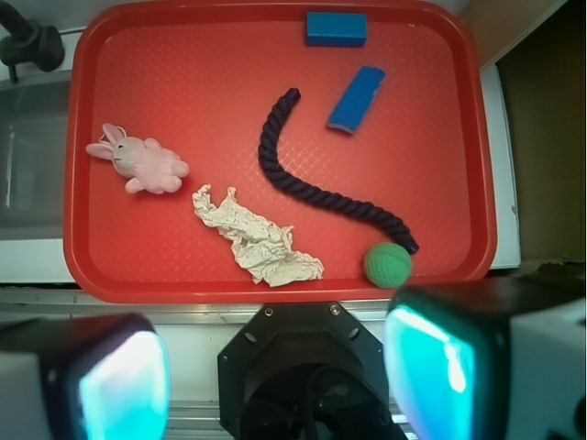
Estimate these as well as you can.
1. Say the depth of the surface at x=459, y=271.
About 11.2 in.
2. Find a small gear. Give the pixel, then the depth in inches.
No small gear visible.
